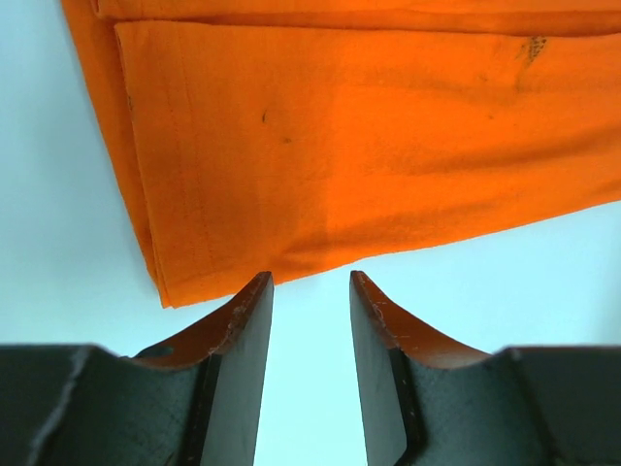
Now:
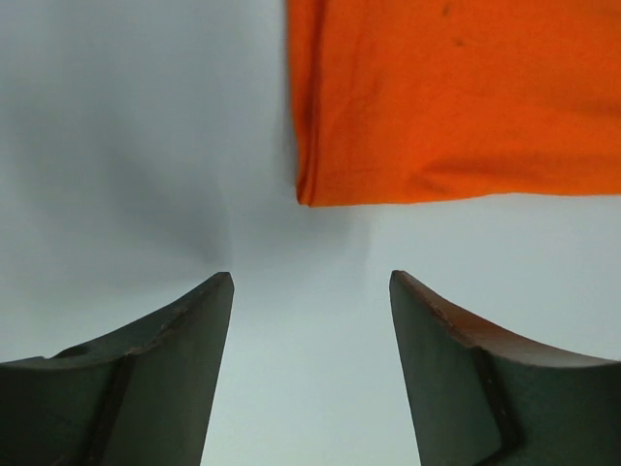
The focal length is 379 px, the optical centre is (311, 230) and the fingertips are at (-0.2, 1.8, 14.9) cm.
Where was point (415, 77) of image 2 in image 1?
[249, 178]
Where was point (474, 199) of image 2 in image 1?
[341, 267]
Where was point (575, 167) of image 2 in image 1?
[442, 219]
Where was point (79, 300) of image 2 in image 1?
out of view
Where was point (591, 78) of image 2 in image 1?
[436, 140]
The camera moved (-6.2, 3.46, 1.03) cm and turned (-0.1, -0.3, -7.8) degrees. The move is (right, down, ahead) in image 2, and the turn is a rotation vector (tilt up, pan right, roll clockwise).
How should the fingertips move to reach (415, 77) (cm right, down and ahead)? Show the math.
Same point in image 1: (249, 178)
Lens distortion: small
Without the rotation = (249, 178) rotated by (0.1, 0.3, 7.8) degrees = (259, 170)
Parallax in x = 259 - 415 = -156 px
Pixels from centre = 259 - 311 = -52 px
Depth = (focal length * move right - pixels from centre * move ahead) / parallax = (379 * (-6.2) - (-52) * 1.03) / (-156) = (-2349.8 - (-53.56)) / (-156) = -2296.24 / (-156) = 14.7 cm
Right of the camera = (x - centre x) * depth / focal length = (415 - 311) * 14.7 / 379 = 4.0 cm
Down from the camera = (y - centre y) * depth / focal length = (77 - 230) * 14.7 / 379 = -5.9 cm
From the fingertips = (right, down, depth) - fingertips = (4.0, -5.9, 14.7) - (-0.2, 1.8, 14.9) = (4.2, -7.7, -0.2) cm
Between the fingers? no
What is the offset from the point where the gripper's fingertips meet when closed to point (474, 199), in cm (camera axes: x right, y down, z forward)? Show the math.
Same point in image 1: (341, 267)
Lens distortion: small
Without the rotation = (341, 267) rotated by (0.1, 0.3, 7.8) degrees = (338, 270)
Parallax in x = 338 - 474 = -136 px
Pixels from centre = 338 - 311 = 27 px
Depth = (focal length * move right - pixels from centre * move ahead) / parallax = (379 * (-6.2) - 27 * 1.03) / (-136) = (-2349.8 - 27.81) / (-136) = -2377.61 / (-136) = 17.5 cm
Right of the camera = (x - centre x) * depth / focal length = (474 - 311) * 17.5 / 379 = 7.5 cm
Down from the camera = (y - centre y) * depth / focal length = (199 - 230) * 17.5 / 379 = -1.4 cm
From the fingertips = (right, down, depth) - fingertips = (7.5, -1.4, 17.5) - (-0.2, 1.8, 14.9) = (7.7, -3.2, 2.6) cm
Between the fingers? no
